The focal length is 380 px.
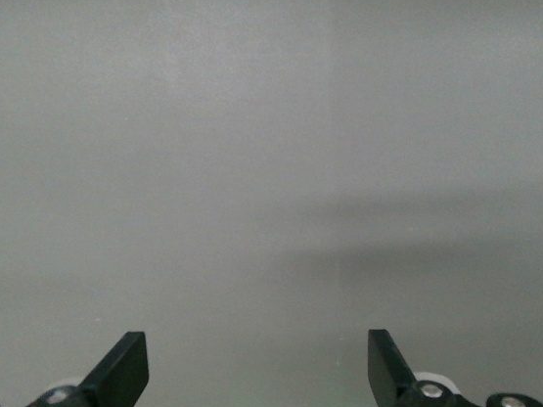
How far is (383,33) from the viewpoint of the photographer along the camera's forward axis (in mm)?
494

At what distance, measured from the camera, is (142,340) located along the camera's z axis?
5.96 inches

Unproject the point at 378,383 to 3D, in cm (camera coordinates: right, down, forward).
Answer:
(3.9, 6.6, 13.7)

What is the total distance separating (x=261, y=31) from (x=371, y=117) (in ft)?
0.608

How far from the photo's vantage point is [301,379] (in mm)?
618

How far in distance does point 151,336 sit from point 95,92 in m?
0.379

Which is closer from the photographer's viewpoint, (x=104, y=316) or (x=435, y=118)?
(x=435, y=118)

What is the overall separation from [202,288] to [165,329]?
0.096 m

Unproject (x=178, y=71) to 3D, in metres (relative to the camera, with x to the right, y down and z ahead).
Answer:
(-0.125, -0.177, 0.517)

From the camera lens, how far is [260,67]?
51.1 cm

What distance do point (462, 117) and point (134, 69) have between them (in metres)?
0.451

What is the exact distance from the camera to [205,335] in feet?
1.991

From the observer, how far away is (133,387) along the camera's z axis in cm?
13.9

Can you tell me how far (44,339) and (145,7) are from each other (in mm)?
535

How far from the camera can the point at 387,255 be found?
1.846ft

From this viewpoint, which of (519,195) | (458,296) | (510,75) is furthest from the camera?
(458,296)

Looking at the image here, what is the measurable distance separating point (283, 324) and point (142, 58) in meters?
0.439

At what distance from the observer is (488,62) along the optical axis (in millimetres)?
496

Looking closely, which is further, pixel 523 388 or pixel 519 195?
pixel 523 388

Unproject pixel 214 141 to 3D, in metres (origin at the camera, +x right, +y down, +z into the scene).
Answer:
(-0.079, -0.087, 0.536)

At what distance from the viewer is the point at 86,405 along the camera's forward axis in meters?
0.103

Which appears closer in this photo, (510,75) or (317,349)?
(510,75)

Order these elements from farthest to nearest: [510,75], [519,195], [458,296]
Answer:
[458,296] → [519,195] → [510,75]
